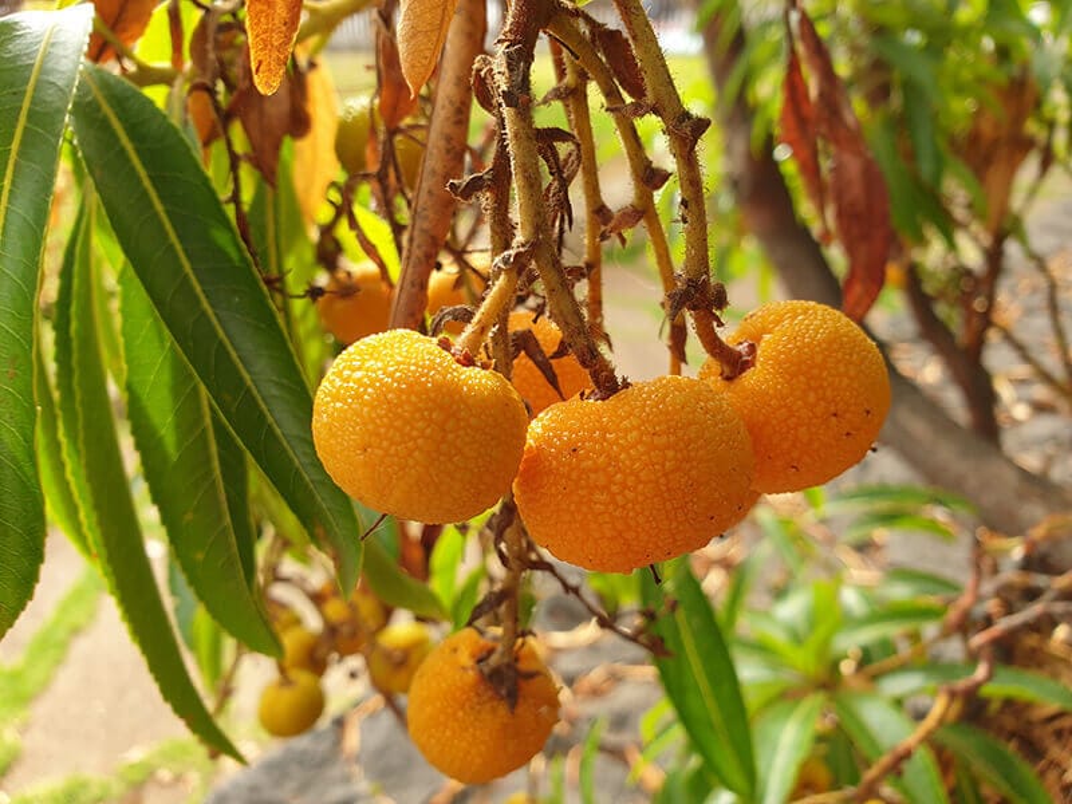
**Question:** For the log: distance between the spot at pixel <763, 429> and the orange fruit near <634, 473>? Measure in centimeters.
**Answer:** around 2.0cm

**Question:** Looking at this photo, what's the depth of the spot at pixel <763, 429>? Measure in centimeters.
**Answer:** around 15.3cm

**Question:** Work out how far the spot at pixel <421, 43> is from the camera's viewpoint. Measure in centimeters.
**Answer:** around 14.6cm

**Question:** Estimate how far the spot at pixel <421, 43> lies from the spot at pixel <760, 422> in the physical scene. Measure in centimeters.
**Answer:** around 5.7cm

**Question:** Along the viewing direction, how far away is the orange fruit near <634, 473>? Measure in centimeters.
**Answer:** around 14.1cm

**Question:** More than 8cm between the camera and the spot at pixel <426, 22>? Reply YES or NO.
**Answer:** YES

